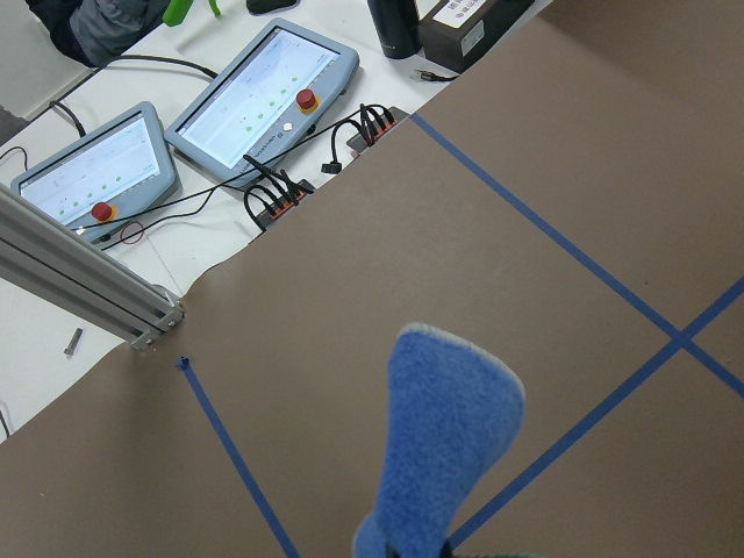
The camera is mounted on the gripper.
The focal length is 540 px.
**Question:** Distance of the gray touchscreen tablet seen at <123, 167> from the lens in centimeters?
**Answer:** 90.3 centimetres

